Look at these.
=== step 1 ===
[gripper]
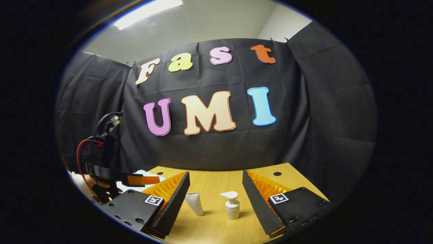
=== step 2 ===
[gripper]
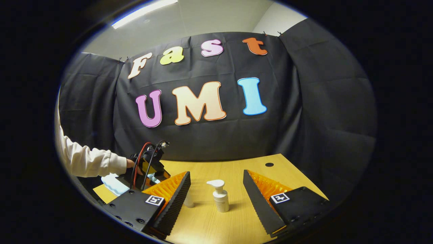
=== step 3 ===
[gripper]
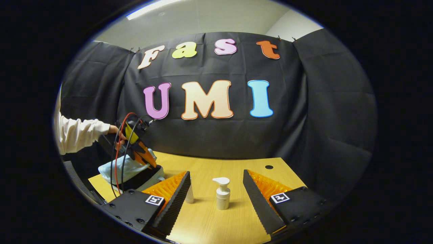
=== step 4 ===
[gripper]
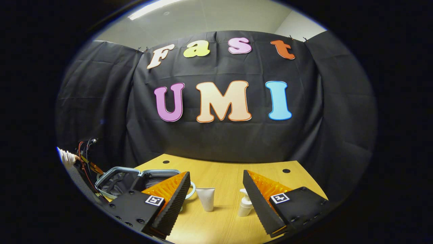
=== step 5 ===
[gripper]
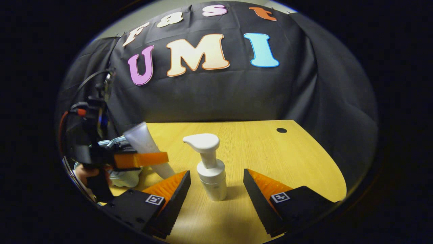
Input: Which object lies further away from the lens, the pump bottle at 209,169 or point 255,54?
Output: Point 255,54 is further.
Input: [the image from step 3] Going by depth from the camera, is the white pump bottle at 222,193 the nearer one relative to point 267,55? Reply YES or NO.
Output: YES
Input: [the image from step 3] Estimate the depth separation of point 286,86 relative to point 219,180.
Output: 41.8 cm behind.
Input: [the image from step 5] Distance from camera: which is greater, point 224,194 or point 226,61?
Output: The farther one is point 226,61.
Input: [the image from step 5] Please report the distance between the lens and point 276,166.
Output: Close to 28.3 cm.
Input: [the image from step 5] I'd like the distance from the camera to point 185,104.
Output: The depth is 65.5 cm.
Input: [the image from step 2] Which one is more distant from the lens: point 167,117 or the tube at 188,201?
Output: Looks like point 167,117.
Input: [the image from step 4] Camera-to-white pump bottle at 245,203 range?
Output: That's 24.1 cm.
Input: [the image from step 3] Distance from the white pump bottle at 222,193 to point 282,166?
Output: Roughly 57.6 cm.
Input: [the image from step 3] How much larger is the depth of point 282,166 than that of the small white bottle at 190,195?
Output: My estimate is 28.1 cm.
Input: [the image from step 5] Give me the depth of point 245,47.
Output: Estimated at 47.7 cm.
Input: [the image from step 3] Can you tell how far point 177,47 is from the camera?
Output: It's 83.7 cm away.
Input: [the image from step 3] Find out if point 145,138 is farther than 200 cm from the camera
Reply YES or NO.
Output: NO
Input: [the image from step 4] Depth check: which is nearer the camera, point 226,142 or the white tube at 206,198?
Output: The nearer one is the white tube at 206,198.
